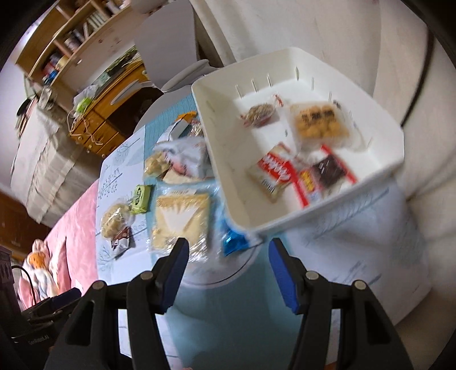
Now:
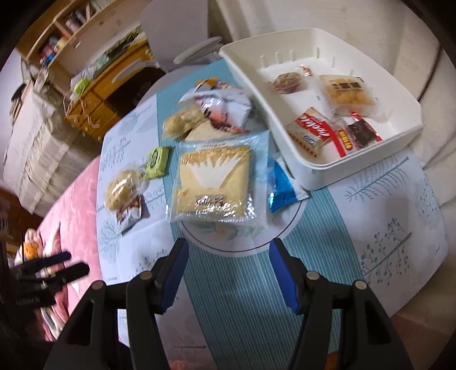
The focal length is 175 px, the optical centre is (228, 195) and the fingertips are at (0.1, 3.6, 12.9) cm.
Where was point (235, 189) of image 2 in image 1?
[194, 234]
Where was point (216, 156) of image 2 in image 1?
[180, 203]
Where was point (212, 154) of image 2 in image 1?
[177, 201]
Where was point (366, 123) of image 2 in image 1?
[335, 159]
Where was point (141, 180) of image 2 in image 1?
[129, 214]
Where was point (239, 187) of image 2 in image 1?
[197, 233]
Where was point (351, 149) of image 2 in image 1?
[313, 192]
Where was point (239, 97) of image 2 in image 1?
[193, 151]
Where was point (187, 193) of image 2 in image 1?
[160, 232]
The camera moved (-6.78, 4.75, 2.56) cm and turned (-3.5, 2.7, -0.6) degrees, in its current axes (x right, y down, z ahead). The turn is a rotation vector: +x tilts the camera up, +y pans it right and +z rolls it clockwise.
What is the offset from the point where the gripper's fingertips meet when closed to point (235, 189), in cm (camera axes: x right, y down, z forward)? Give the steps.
Match in image 1: (194, 234)
Lens distortion: small
Corrected for the turn = (194, 234) rotated by (3.5, -2.7, 0.6) degrees = (185, 223)
Shift in x = 185 - 235 = -50 px
Pixels from centre = 185 - 228 = -43 px
Depth = (focal length · move right - pixels from centre · move ahead) / shift = (175 · (-6.78) - (-43) · 2.56) / (-50) = (-1186.5 - (-110.08)) / (-50) = -1076.42 / (-50) = 21.5 cm
Right of the camera = (x - centre x) · depth / focal length = (235 - 228) · 21.5 / 175 = 0.9 cm
Down from the camera = (y - centre y) · depth / focal length = (189 - 195) · 21.5 / 175 = -0.7 cm
Offset = (right, down, depth) - fingertips = (0.9, -0.7, 21.5) - (0.1, 3.6, 12.9) = (0.8, -4.3, 8.6) cm
Between the fingers? no
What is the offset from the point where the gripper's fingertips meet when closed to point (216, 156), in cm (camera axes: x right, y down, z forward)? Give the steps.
Match in image 1: (180, 203)
Lens distortion: small
Corrected for the turn = (180, 203) rotated by (3.5, -2.7, 0.6) degrees = (171, 192)
Shift in x = 171 - 216 = -45 px
Pixels from centre = 171 - 228 = -57 px
Depth = (focal length · move right - pixels from centre · move ahead) / shift = (175 · (-6.78) - (-57) · 2.56) / (-45) = (-1186.5 - (-145.92)) / (-45) = -1040.58 / (-45) = 23.1 cm
Right of the camera ≈ -1.7 cm
Down from the camera ≈ -5.3 cm
Offset = (right, down, depth) - fingertips = (-1.7, -5.3, 23.1) - (0.1, 3.6, 12.9) = (-1.8, -8.9, 10.2) cm
Between the fingers? no
